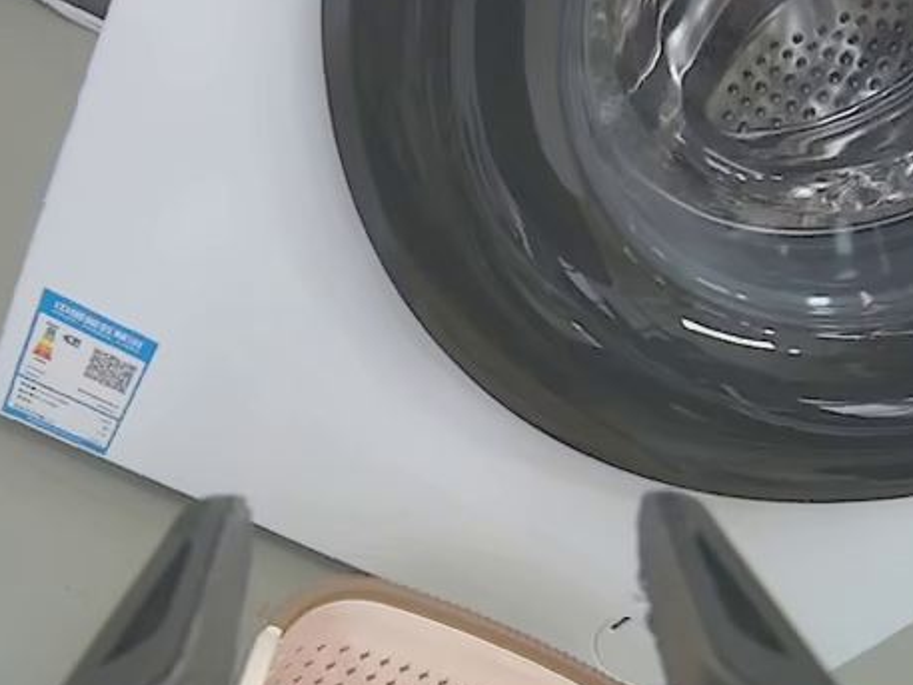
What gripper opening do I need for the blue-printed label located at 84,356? Something like 6.8 cm.
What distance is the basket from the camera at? Estimated at 54.2 cm.
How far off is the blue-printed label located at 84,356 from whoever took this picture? 57.2 cm.
